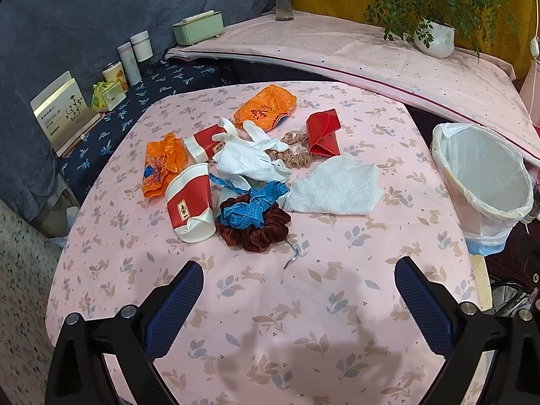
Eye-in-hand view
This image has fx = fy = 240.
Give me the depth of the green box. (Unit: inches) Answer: 28.2 inches.
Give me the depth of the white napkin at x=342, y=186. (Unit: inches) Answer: 12.6 inches.
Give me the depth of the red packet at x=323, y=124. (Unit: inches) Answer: 13.8 inches.
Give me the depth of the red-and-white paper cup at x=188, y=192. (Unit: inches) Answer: 11.4 inches.
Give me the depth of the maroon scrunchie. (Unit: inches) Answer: 10.4 inches.
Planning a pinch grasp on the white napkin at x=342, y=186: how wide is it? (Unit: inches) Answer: 4.5 inches.
